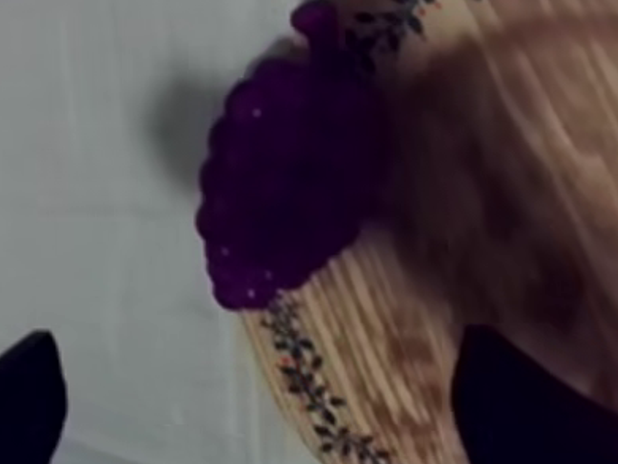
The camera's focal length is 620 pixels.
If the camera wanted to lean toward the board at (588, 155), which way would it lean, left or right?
right
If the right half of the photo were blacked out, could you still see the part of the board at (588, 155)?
no
